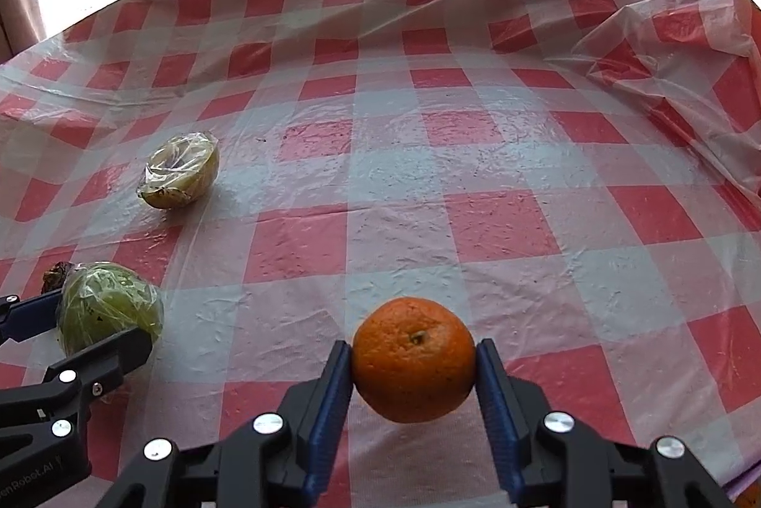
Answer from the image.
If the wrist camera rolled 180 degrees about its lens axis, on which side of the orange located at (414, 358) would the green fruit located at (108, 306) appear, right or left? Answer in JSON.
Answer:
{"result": "right"}
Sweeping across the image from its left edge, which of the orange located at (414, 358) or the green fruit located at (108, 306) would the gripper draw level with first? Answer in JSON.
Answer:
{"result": "the green fruit"}
